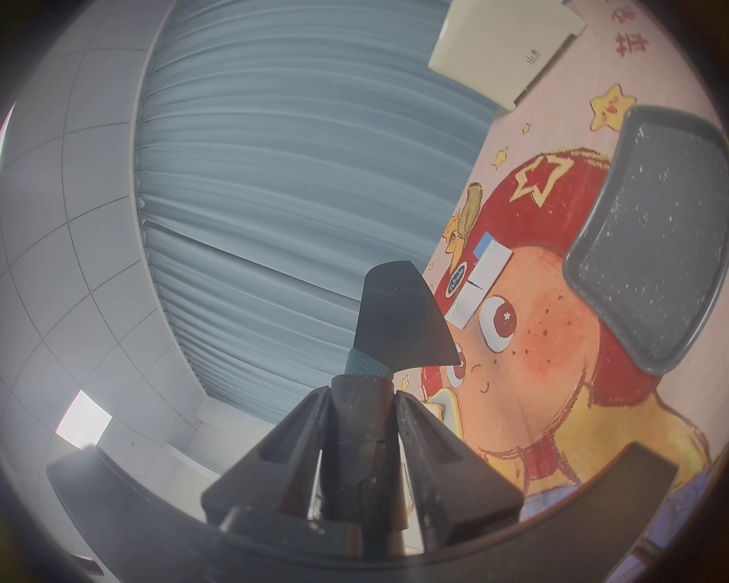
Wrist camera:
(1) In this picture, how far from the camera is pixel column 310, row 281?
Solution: 1.078 metres
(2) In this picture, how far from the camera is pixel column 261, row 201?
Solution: 0.904 metres
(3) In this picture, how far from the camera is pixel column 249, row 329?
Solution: 1.432 metres
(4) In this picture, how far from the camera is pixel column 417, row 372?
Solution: 0.331 metres
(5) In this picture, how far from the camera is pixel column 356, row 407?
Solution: 0.071 metres
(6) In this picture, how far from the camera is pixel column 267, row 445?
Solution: 0.047 metres
